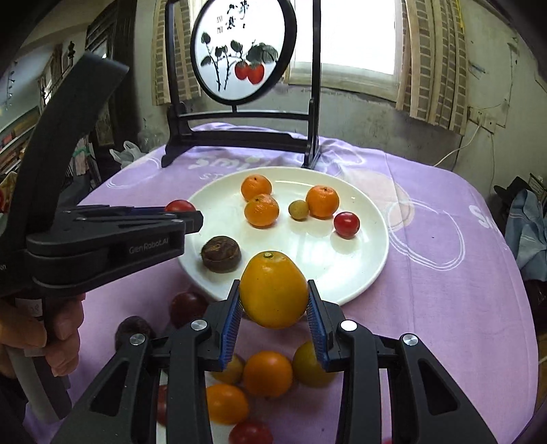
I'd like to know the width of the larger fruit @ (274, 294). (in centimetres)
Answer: 3.5cm
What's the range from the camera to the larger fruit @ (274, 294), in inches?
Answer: 3.7in
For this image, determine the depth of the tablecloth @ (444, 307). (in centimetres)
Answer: 16.8cm
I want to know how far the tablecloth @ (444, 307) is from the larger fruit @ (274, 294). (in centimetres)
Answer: 21.3cm
